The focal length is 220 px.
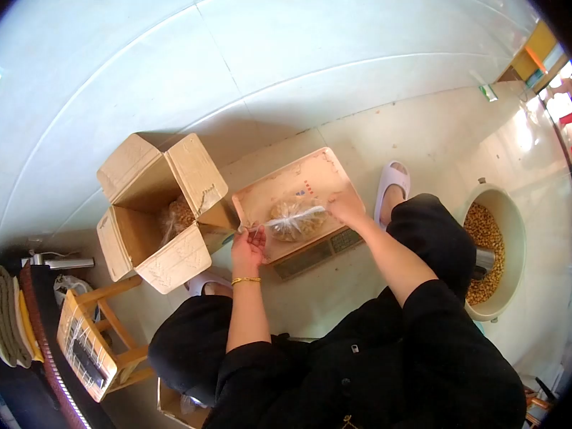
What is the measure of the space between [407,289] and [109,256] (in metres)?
0.678

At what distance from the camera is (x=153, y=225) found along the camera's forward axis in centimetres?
59.3

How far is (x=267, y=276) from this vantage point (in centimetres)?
65.2

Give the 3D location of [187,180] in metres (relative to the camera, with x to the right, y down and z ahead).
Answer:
(-0.212, -0.075, 0.440)

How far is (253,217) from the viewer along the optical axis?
62.9 centimetres

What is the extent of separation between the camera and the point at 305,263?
26.31 inches

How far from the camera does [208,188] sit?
17.00 inches

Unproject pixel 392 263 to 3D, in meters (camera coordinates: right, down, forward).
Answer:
(0.186, 0.083, 0.345)

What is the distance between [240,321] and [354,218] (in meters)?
0.300

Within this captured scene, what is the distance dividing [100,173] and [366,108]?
93.5cm

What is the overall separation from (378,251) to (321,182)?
0.301 metres

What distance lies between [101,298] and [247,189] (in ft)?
2.104

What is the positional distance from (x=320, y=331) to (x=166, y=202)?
0.675m

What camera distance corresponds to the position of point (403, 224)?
1.383ft

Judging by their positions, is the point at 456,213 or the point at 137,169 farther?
the point at 137,169

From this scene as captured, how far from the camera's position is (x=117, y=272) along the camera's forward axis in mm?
430

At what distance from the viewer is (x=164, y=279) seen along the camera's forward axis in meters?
0.436

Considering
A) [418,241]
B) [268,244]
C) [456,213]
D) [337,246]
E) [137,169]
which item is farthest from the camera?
[337,246]

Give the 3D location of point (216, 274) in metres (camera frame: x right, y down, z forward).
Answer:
(-0.219, 0.191, 0.662)

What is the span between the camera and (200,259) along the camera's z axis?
440mm

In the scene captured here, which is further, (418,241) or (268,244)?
(268,244)

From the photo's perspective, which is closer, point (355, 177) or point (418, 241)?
point (418, 241)

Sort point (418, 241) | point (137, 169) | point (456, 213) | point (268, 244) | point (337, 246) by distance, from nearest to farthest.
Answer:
point (418, 241) → point (456, 213) → point (137, 169) → point (268, 244) → point (337, 246)
